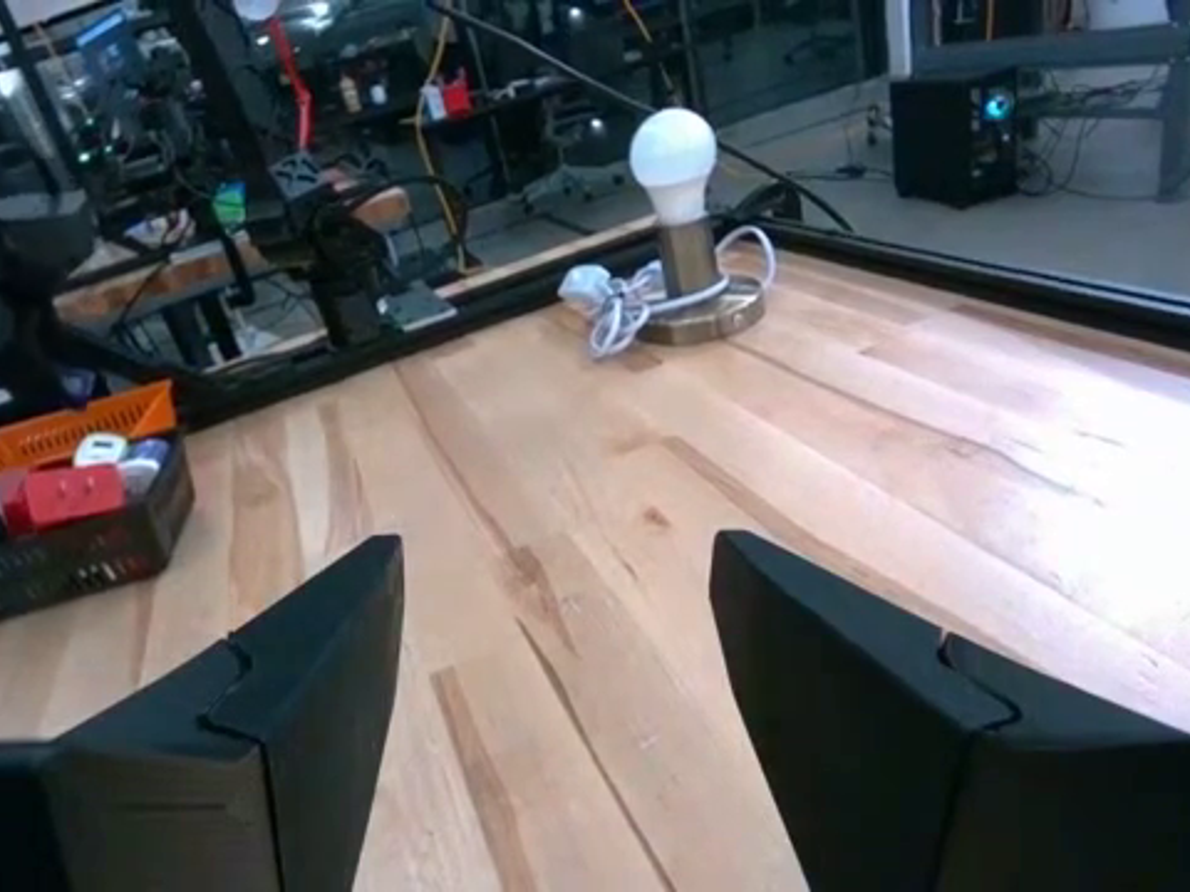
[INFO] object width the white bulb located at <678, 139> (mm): 56
